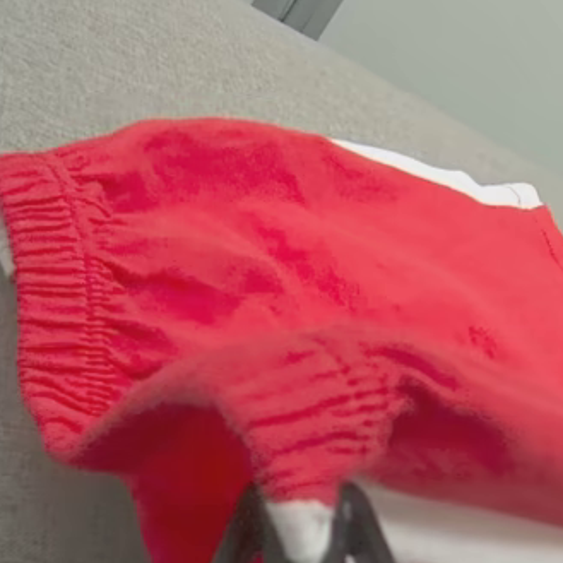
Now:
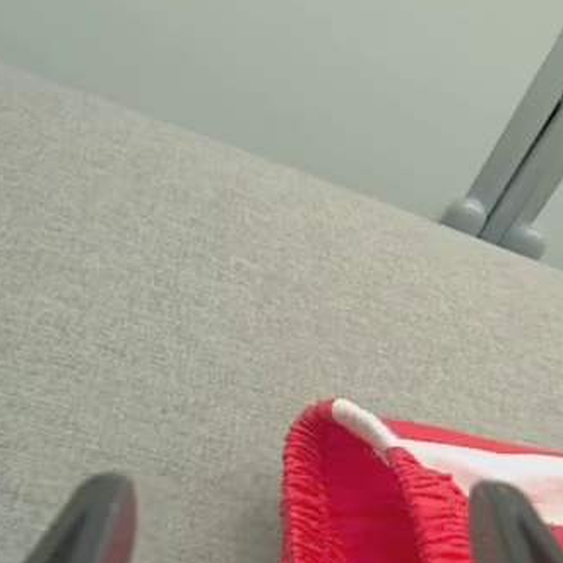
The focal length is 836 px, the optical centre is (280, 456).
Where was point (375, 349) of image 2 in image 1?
[152, 55]
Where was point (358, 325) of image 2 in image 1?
[135, 33]
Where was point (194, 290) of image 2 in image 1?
out of view
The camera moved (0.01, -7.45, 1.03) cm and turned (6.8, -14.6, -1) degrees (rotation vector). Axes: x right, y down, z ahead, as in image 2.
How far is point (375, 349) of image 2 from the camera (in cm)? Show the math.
In image 1: (152, 55)
Lens distortion: small
With the camera's turn undone = (152, 55) rotated by (-6.8, 14.6, 1) degrees = (373, 173)
Disparity in y = 173 − 349 = -176 px
Pixels from centre = 173 − 456 = -283 px
Depth = (focal length × move down − pixels from centre × move ahead) ÷ disparity = (836 × (-7.45) − (-283) × 1.03) ÷ (-176) = (-6228.2 − (-291.49)) ÷ (-176) = -5936.71 ÷ (-176) = 33.7 cm
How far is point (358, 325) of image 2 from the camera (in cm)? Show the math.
In image 1: (135, 33)
Lens distortion: small
With the camera's turn undone = (135, 33) rotated by (-6.8, 14.6, 1) degrees = (358, 154)
Disparity in y = 154 − 325 = -171 px
Pixels from centre = 154 − 456 = -302 px
Depth = (focal length × move down − pixels from centre × move ahead) ÷ disparity = (836 × (-7.45) − (-302) × 1.03) ÷ (-171) = (-6228.2 − (-311.06)) ÷ (-171) = -5917.14 ÷ (-171) = 34.6 cm
